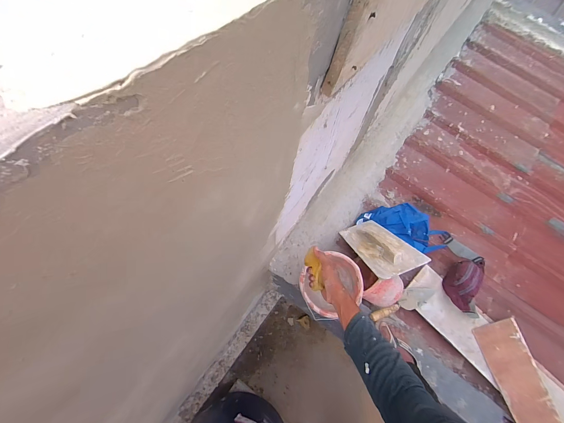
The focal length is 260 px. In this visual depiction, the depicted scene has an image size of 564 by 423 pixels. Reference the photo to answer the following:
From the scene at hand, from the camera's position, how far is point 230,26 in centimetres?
18.3

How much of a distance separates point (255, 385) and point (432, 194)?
1656mm

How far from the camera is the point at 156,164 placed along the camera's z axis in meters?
0.205

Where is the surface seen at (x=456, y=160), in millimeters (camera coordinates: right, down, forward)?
(983, -289, 1467)

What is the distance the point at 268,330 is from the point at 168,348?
1.480m

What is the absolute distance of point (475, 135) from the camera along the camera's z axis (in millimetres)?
1505

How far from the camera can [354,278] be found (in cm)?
100.9

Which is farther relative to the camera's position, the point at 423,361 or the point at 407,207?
the point at 407,207

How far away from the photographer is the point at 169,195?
9.64 inches

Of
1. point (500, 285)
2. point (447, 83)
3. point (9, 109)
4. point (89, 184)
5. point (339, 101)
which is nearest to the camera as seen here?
point (9, 109)

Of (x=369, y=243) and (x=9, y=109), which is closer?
(x=9, y=109)

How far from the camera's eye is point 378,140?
1.360 metres

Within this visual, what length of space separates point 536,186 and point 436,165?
589mm

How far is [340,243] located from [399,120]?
750mm

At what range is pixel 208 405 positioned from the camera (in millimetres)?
1627

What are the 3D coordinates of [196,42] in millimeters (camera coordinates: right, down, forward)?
(-55, -109, 168)

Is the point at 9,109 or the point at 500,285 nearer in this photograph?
the point at 9,109

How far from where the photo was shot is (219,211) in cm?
36.6

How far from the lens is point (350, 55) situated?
1.195 ft

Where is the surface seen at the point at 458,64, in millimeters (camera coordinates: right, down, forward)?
(1155, -963, 1707)

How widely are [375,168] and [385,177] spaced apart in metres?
0.096

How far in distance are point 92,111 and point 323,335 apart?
2.021m

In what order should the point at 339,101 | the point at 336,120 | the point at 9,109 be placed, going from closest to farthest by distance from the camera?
the point at 9,109
the point at 339,101
the point at 336,120
